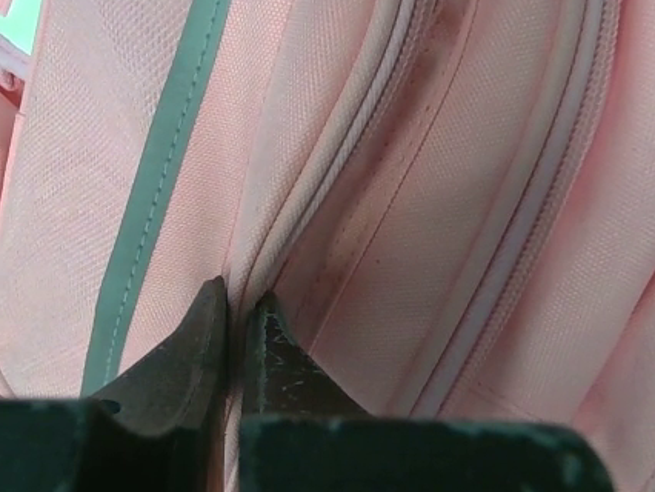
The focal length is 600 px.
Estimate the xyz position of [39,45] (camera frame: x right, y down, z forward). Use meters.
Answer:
(-0.088, -0.061, 0.174)

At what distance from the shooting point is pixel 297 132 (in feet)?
0.41

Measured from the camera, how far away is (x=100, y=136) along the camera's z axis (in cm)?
16.2

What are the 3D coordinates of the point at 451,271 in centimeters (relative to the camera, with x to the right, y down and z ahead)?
(2.8, 0.6, 14.4)

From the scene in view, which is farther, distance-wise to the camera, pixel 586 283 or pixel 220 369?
pixel 586 283

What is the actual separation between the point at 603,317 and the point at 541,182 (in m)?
0.04

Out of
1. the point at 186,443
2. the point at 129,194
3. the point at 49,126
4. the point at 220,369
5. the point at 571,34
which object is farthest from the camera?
the point at 49,126

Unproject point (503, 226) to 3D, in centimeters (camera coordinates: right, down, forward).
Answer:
(4.0, -0.4, 14.1)

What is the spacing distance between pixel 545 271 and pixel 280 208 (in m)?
0.07

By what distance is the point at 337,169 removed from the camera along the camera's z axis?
126mm

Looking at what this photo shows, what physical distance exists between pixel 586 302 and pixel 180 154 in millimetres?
102

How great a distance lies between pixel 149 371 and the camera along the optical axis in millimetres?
89

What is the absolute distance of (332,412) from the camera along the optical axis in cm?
7.8

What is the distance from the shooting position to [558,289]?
0.478 feet

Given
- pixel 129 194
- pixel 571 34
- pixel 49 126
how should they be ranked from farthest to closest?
pixel 49 126 → pixel 129 194 → pixel 571 34

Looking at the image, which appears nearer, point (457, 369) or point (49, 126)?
point (457, 369)

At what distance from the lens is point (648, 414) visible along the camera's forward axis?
0.15m

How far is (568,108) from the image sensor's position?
13.5 centimetres

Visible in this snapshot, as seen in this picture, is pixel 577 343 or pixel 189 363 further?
pixel 577 343

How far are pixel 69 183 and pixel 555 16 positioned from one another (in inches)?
5.27

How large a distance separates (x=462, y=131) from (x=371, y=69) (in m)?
0.03

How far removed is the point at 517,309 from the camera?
14.9 cm

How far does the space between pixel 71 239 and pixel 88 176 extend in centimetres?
2.0
